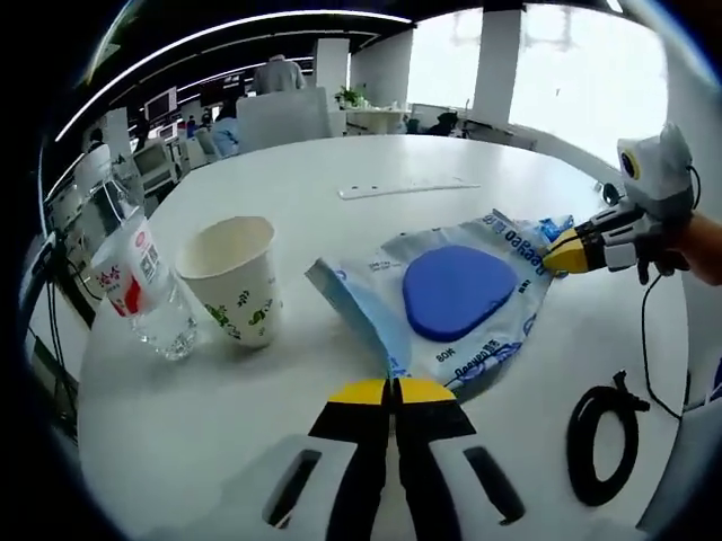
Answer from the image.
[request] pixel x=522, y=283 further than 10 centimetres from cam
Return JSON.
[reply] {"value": true}
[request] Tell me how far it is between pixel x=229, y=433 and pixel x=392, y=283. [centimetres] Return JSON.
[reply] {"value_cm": 16.1}
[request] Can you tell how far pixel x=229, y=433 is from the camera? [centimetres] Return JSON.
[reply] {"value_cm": 11.0}
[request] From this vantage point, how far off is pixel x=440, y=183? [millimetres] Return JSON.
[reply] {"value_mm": 432}
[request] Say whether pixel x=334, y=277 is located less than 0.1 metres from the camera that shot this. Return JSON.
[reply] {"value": false}
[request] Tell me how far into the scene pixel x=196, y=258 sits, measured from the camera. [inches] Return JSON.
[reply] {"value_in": 5.2}
